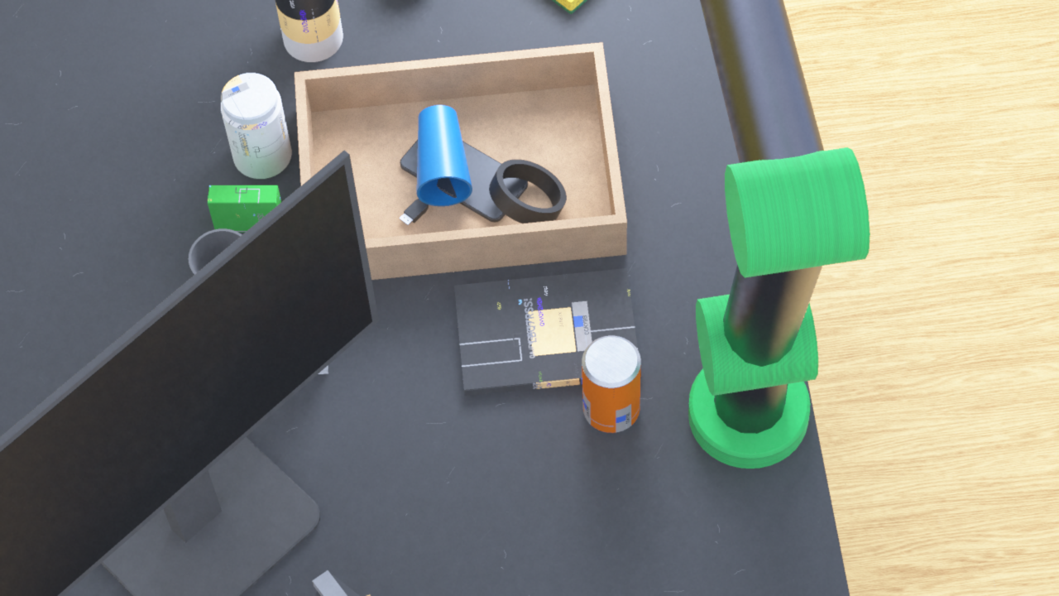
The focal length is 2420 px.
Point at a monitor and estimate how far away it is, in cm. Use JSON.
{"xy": [190, 416], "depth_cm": 252.7}
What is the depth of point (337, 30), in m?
3.050
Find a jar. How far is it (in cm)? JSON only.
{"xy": [256, 126], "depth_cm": 288.5}
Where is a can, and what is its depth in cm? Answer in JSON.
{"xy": [611, 384], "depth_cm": 269.7}
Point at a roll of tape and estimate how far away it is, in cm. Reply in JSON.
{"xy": [534, 177], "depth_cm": 295.4}
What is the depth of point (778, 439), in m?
2.753
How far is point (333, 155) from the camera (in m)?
2.998
